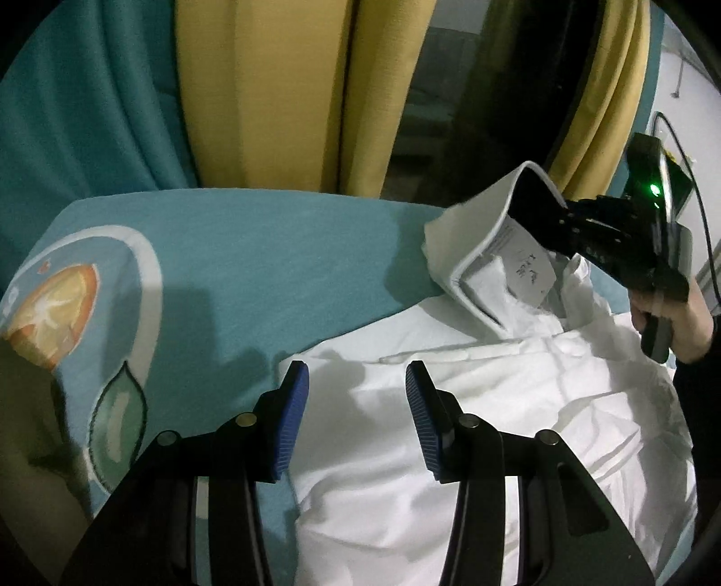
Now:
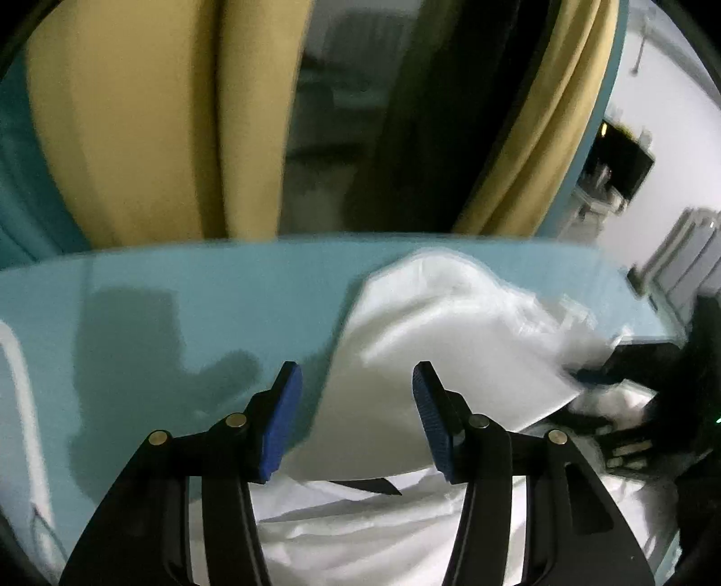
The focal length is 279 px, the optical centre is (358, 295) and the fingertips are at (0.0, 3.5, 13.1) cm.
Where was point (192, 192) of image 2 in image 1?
[320, 158]
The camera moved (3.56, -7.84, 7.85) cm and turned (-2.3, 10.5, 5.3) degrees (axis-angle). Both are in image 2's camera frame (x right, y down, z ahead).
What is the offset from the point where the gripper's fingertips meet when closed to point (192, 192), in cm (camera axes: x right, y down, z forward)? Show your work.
Same point in image 1: (320, 158)
Lens distortion: too large to triangulate
Estimated depth ≈ 21.5 cm
Right of the camera ≈ -15.6 cm
Down from the camera ≈ -9.7 cm
Offset = (right, down, depth) - fingertips = (-15.6, -9.7, 21.5) - (0.0, 3.5, 13.1) = (-15.6, -13.2, 8.4) cm
Would the fingertips close on that exact spot? no
